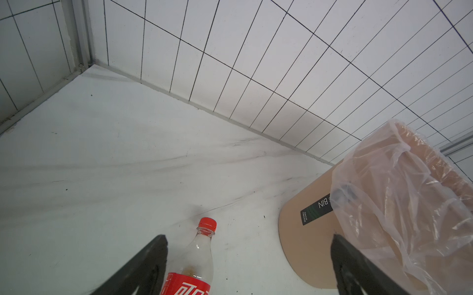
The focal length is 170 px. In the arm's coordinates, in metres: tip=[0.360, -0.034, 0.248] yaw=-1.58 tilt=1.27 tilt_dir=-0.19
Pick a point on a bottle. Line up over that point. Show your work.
Bottle: pixel (189, 278)
Going straight down, the gripper lands at: (172, 279)
Offset right in the image ≈ 0.021 m
Offset up in the image ≈ 0.002 m
Image right, in the arm's axes = (cos(yaw), sin(yaw)) = (cos(-1.58), sin(-1.58)) = (-0.009, -1.000)
Image up, in the arm's axes = (-sin(yaw), cos(yaw)) = (1.000, -0.009)
Move = offset right × image right + offset up × image up = 0.021 × (-0.009, -1.000) + 0.002 × (1.000, -0.009) = (0.002, -0.021) m
Target = tip + move = (0.360, -0.034) + (0.002, -0.021) = (0.362, -0.055) m
Distance to move = √(0.002² + (-0.021)²) = 0.021 m
Lined up before the move (within 0.02 m)? 0.021 ≥ 0.02, so no
